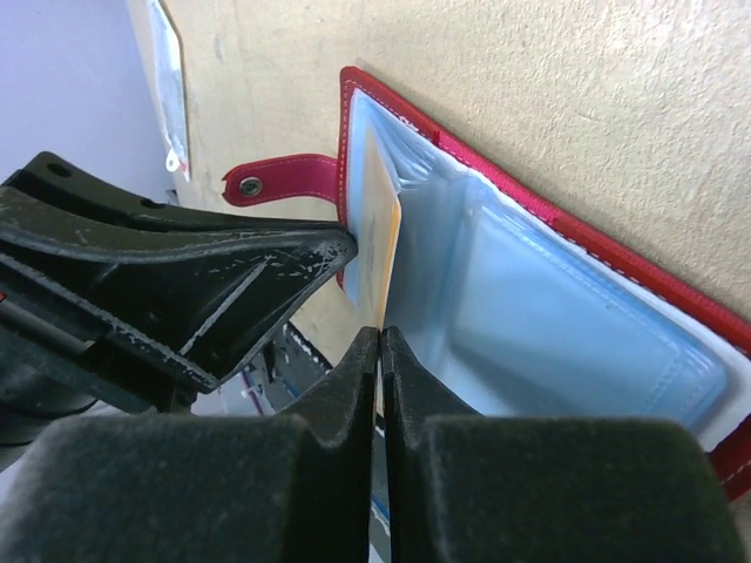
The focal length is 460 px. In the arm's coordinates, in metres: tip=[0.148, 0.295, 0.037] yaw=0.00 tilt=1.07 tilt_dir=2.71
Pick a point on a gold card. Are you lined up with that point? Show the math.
Gold card: at (377, 235)
Going straight down, the gripper lands at: (432, 317)
Error right in the picture ≈ -0.023 m
Error up in the picture ≈ 0.025 m
Picture right, in the arm's axes = (cos(yaw), sin(yaw)) = (cos(0.00), sin(0.00)) = (1.000, 0.000)
Picture up, in the arm's axes = (-sin(yaw), cos(yaw)) = (0.000, 1.000)
Move = error right × picture right + error up × picture up = -0.023 × (1.000, 0.000) + 0.025 × (0.000, 1.000) = (-0.023, 0.025) m
New position = tip + move = (0.148, 0.295) + (-0.023, 0.025) = (0.125, 0.320) m
Length of the move = √((-0.023)² + 0.025²) = 0.034 m
Lined up (within 0.02 m)? 0.034 ≥ 0.02, so no
